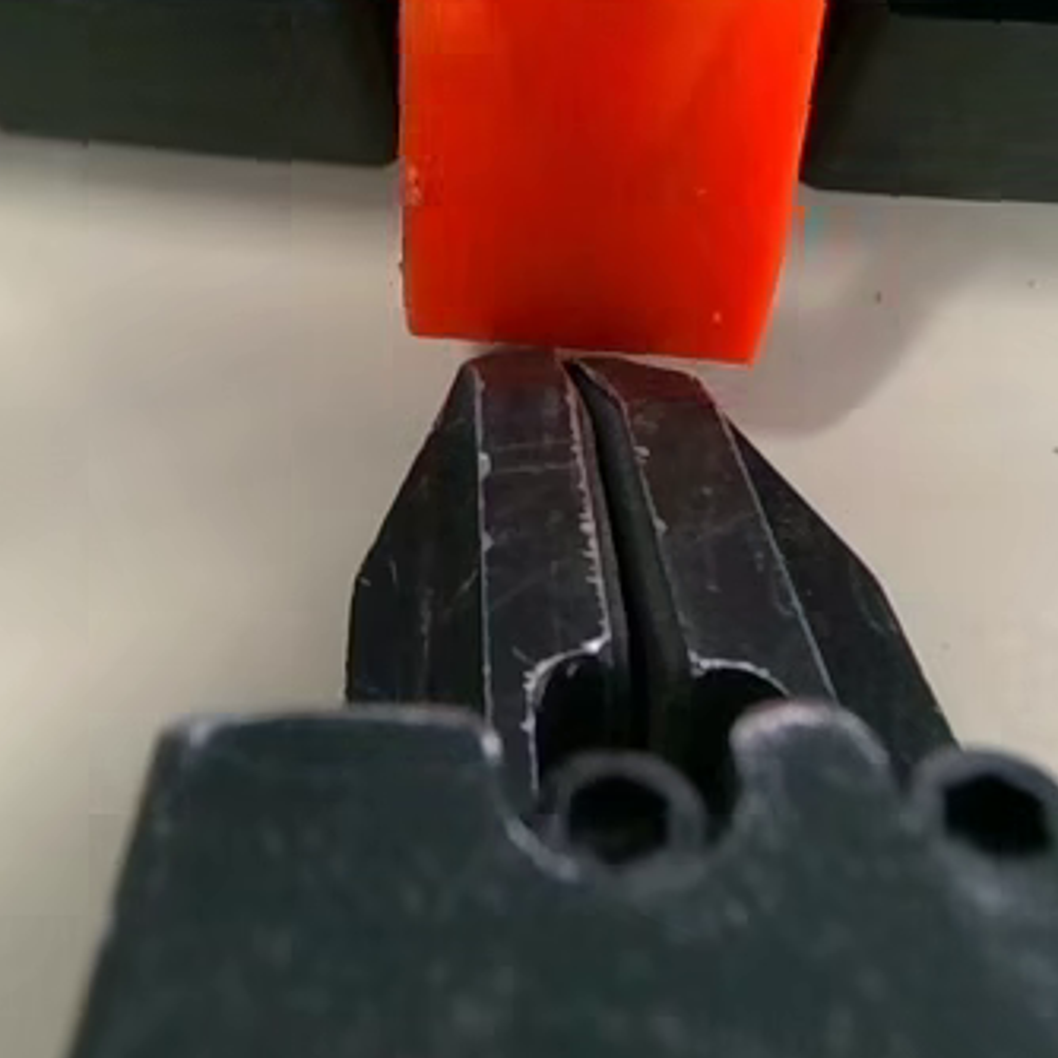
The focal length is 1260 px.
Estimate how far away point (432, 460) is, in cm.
8.2
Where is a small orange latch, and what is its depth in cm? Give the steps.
Position in the image: (597, 106)
Edges: (400, 57), (811, 82)
Size in pixels = sqrt((811 - 400)^2 + (82 - 57)^2) = 412 px
True size: about 2.6 cm
Distance = focal length * true size / size in pixels = 1260 * 2.6 / 412 = 8.0 cm
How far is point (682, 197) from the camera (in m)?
0.08
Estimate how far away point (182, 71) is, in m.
0.10
